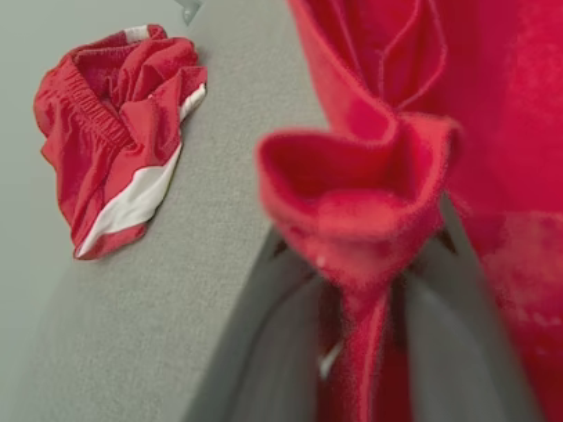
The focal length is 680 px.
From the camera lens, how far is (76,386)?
0.478m

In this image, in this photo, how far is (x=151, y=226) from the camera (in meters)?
0.485

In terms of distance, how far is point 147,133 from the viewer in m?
0.492

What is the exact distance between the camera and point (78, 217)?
1.746 feet

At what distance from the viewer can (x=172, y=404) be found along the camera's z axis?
0.379 m

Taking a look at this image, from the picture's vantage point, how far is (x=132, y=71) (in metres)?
0.557

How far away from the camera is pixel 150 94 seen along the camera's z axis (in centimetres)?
53.1

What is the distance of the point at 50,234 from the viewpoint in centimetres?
95.5

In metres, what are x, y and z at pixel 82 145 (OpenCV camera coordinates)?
(-0.151, -0.051, 0.535)

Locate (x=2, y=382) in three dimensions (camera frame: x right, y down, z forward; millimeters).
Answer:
(-344, 208, 919)

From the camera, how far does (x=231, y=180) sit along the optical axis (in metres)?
0.418
